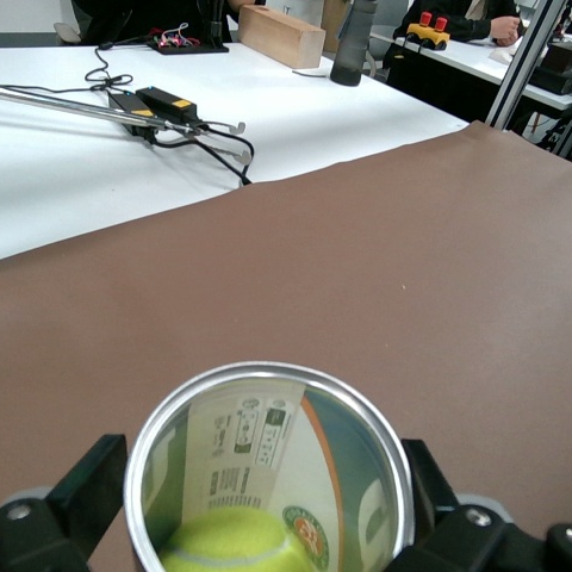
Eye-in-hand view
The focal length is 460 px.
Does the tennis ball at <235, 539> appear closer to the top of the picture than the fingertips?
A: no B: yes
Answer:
A
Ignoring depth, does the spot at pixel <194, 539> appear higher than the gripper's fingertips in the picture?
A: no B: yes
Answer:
A
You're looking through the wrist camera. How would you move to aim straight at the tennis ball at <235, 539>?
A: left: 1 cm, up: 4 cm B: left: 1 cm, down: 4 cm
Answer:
B
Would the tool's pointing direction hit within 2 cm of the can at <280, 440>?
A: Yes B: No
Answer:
A
